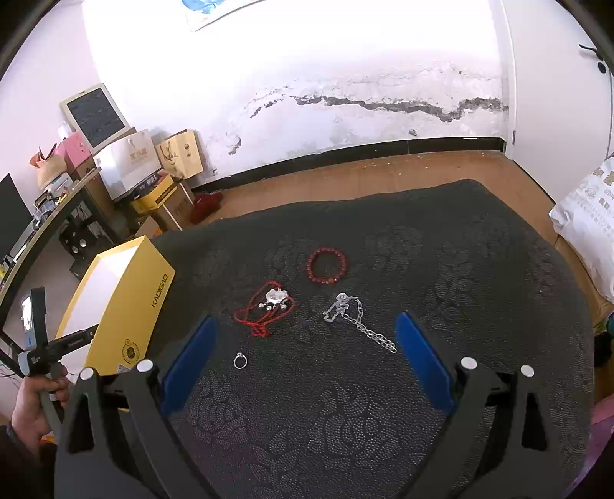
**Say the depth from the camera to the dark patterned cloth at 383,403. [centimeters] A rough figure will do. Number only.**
19

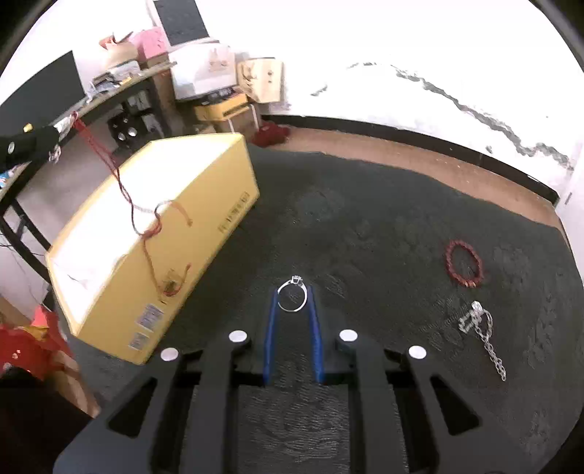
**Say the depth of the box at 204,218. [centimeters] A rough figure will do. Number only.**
25

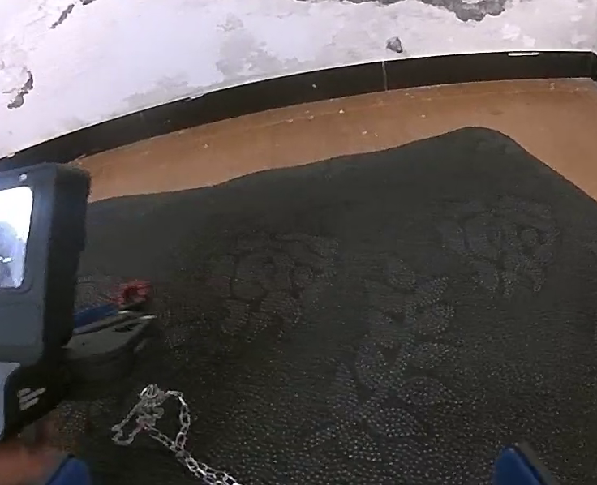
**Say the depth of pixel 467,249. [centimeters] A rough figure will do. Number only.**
33

